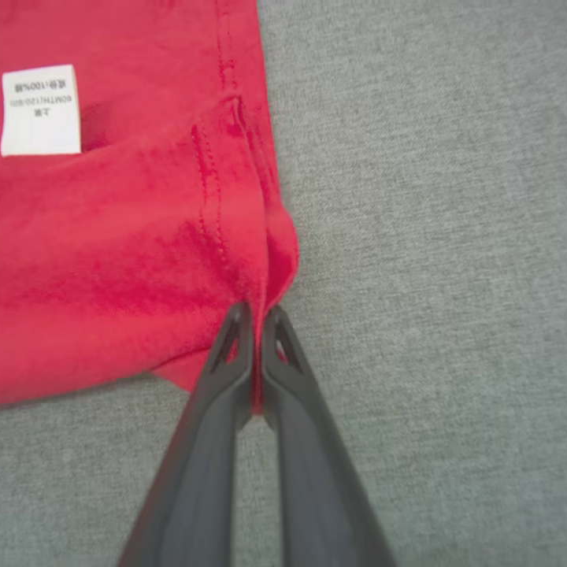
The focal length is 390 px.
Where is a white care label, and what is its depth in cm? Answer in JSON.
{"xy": [41, 132], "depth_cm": 13.3}
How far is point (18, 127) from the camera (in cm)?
13.4
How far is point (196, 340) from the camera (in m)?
0.122
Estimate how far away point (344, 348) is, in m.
0.121
